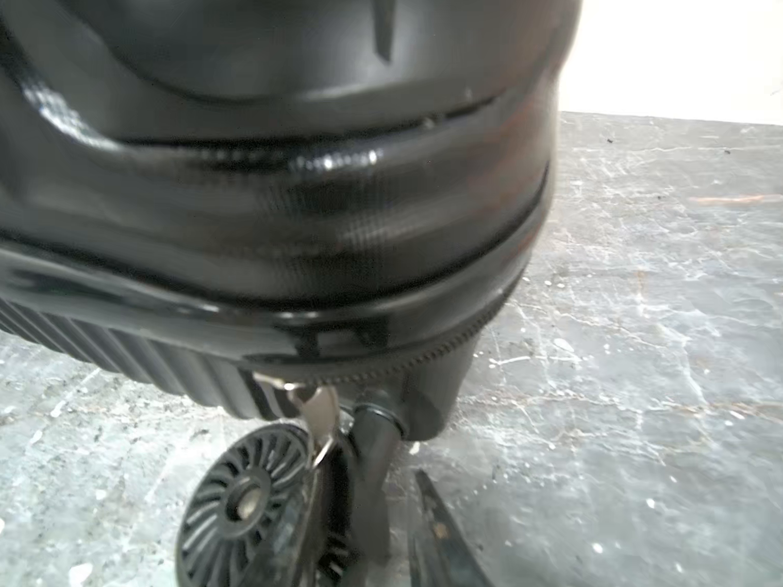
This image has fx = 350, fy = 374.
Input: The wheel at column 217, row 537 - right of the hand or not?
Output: No.
